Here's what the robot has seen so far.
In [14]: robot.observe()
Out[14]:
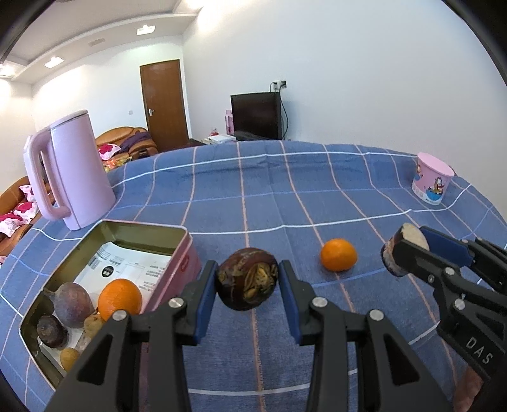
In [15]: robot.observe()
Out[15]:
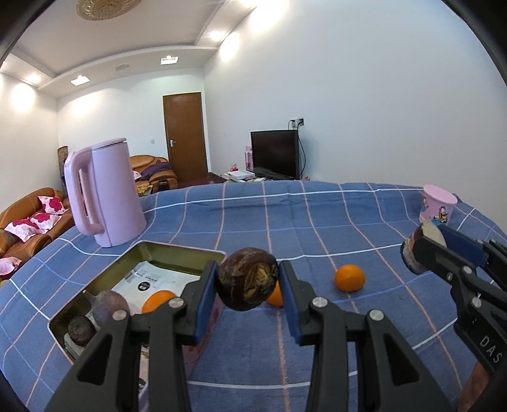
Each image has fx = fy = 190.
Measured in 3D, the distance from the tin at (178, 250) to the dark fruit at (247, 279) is 17.5cm.
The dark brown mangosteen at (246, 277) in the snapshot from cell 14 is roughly 4.0cm across.
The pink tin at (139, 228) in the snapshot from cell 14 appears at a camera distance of 19.9cm.
